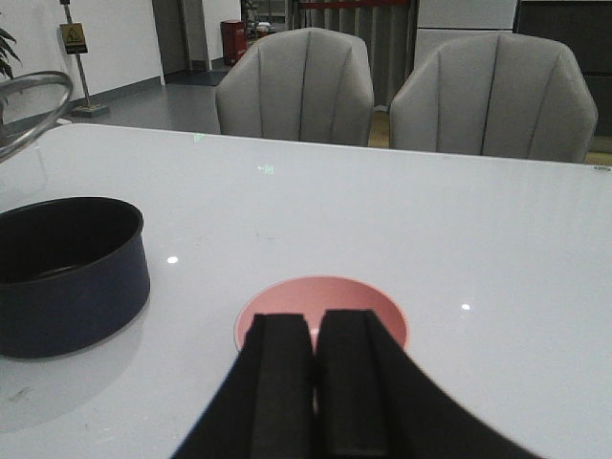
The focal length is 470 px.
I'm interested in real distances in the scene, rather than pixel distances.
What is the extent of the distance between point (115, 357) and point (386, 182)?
498mm

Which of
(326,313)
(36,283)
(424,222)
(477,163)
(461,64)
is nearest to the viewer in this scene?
(326,313)

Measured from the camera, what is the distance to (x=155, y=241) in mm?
610

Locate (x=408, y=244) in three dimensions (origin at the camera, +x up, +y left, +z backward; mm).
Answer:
(-32, -132, -591)

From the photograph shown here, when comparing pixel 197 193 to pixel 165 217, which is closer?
pixel 165 217

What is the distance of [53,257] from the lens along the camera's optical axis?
533 mm

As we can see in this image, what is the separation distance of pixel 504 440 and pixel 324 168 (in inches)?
30.30

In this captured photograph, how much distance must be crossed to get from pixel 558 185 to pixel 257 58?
3.199ft

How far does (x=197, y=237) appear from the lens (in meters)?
0.62

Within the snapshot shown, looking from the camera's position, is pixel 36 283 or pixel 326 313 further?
pixel 36 283

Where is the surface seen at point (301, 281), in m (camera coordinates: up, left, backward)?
(-0.057, 0.002, -0.424)

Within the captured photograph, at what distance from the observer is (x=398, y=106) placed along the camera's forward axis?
1224mm

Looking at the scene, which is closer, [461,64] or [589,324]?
[589,324]

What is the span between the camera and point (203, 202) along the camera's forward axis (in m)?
0.72

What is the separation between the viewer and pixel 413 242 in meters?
0.60

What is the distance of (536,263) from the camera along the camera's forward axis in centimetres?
54.7

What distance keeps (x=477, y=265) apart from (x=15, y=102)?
53.2 centimetres

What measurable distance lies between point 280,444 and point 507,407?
1.147ft

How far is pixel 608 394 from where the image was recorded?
37.4cm

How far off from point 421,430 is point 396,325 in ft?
1.02

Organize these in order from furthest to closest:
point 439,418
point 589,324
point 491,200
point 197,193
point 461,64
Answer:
point 461,64, point 197,193, point 491,200, point 589,324, point 439,418

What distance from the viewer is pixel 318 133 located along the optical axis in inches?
56.58

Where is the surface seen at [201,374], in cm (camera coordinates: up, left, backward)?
(-13.2, 8.7, -40.2)
